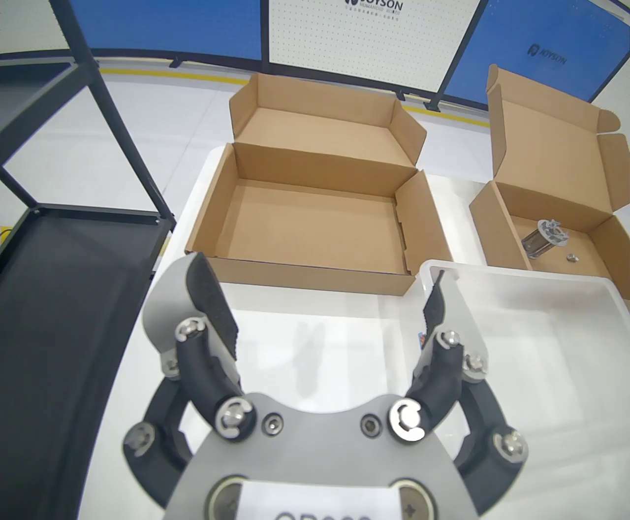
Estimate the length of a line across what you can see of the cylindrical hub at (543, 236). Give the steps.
Actual span ≈ 5.0 cm
Opposite edges: (537, 222), (549, 249)
Span in pixels = √((549 - 537)² + (249 - 222)²) = 30 px
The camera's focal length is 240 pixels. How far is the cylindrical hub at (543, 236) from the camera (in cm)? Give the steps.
Depth = focal length × actual span / span in pixels = 240 × 5.0 / 30 = 40.0 cm
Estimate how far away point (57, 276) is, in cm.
46.8
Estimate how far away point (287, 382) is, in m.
0.265
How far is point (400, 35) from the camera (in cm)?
146.7
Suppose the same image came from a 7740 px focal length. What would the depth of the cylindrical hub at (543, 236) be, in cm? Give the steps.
Depth = focal length × actual span / span in pixels = 7740 × 5.0 / 30 = 1290.0 cm
